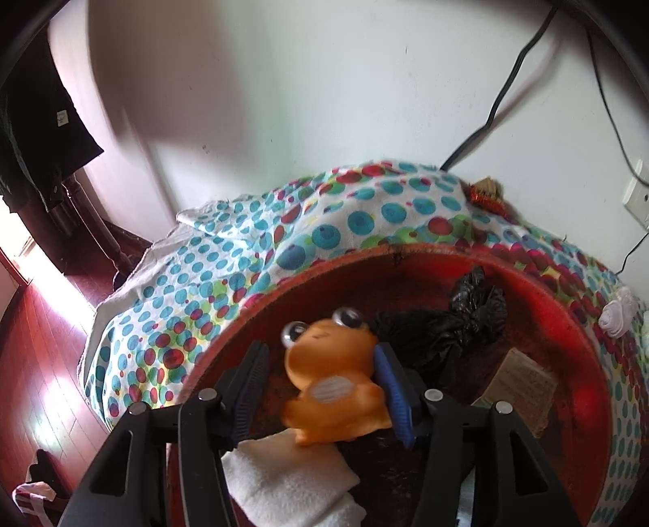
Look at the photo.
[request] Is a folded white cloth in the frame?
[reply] yes
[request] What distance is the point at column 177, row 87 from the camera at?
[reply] 12.7 inches
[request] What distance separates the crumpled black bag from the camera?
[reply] 5.3 inches
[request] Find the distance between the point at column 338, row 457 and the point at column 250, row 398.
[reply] 2.2 inches
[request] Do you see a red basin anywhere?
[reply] yes
